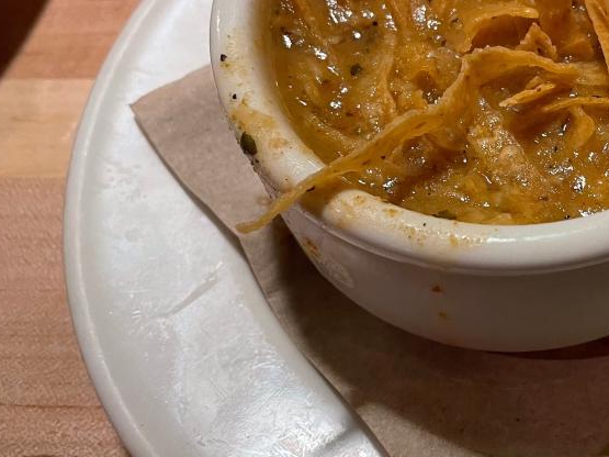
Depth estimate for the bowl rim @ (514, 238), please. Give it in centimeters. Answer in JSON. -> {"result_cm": 21.7}
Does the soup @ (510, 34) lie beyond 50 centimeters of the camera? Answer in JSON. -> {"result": false}
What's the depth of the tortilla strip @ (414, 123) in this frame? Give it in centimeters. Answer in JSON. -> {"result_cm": 22.7}
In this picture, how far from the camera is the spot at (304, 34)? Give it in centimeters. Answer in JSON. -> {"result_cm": 25.5}
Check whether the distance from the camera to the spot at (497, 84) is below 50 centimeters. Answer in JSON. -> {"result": true}
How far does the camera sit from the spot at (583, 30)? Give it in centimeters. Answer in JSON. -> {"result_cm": 25.4}
